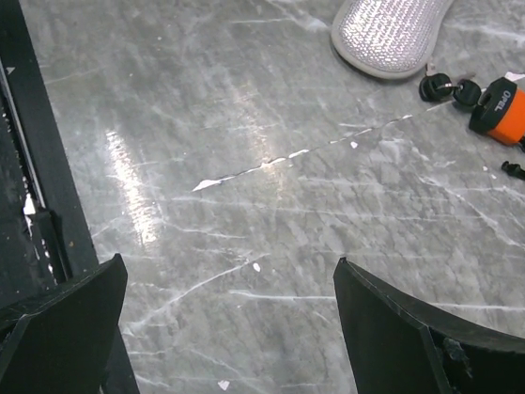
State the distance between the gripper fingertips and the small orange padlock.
approx. 12 inches
